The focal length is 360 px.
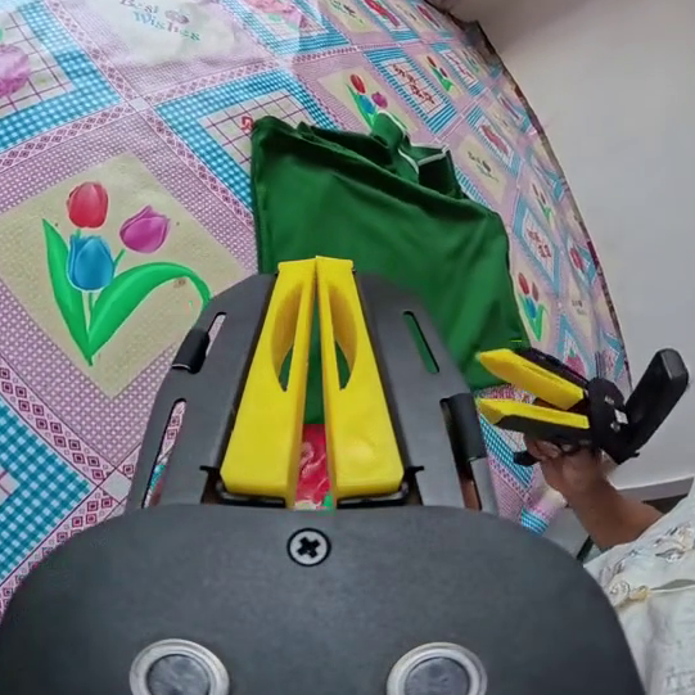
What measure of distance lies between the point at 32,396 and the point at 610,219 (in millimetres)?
1704

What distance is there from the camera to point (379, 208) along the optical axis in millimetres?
489

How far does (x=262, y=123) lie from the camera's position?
0.360 metres

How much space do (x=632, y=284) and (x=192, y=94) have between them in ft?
5.108

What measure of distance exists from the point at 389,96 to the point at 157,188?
553mm

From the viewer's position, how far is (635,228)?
3.623 ft

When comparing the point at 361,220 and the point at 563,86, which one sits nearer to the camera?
the point at 361,220

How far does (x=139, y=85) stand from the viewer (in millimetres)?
284

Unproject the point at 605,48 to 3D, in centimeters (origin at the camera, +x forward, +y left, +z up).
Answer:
(94.9, -116.8, 118.3)

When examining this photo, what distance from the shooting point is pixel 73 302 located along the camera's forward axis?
231 mm

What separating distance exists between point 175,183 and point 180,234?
5.9cm

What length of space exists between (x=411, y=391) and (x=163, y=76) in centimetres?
45.2

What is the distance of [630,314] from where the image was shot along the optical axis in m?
1.186

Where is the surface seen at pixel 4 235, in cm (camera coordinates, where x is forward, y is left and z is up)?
(19.4, 27.3, 7.2)

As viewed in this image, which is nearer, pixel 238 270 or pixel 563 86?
pixel 238 270

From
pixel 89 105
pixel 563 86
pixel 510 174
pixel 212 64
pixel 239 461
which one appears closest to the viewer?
pixel 239 461

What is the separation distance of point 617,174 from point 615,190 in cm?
6.9

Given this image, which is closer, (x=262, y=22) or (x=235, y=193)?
(x=235, y=193)

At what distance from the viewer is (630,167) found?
3.471 ft

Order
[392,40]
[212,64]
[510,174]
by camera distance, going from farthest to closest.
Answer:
[510,174], [392,40], [212,64]

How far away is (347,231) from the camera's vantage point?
44.0 cm

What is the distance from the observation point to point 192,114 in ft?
1.066

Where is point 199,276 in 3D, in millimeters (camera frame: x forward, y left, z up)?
(305, 134, 61)
